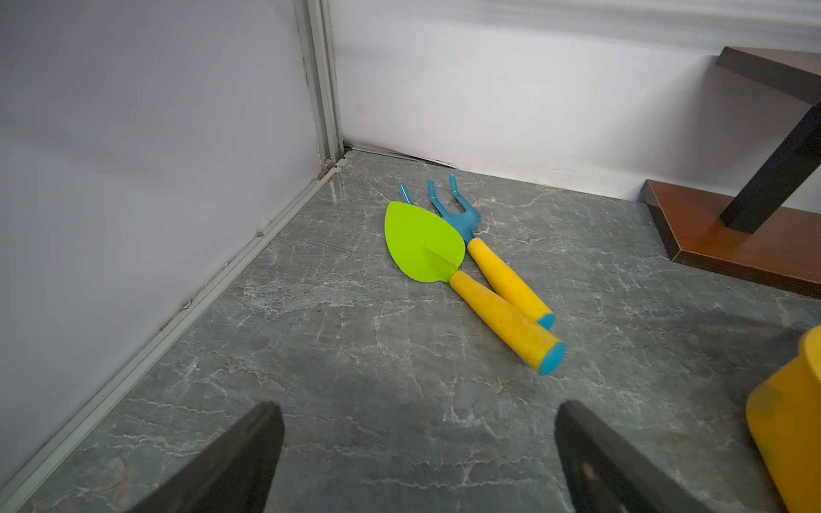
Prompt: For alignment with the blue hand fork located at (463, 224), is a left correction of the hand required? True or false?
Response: false

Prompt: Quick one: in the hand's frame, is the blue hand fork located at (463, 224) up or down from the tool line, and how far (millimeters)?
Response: 28 down

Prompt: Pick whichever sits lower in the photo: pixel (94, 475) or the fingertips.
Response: pixel (94, 475)

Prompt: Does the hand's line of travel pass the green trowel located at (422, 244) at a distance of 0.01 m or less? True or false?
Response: false

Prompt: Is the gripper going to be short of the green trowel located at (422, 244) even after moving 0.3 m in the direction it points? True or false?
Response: false

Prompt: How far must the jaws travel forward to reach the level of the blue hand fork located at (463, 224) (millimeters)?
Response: 233

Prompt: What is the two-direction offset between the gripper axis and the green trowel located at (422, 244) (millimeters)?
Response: 10 right, 36 down

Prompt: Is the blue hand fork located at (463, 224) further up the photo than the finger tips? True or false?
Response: true

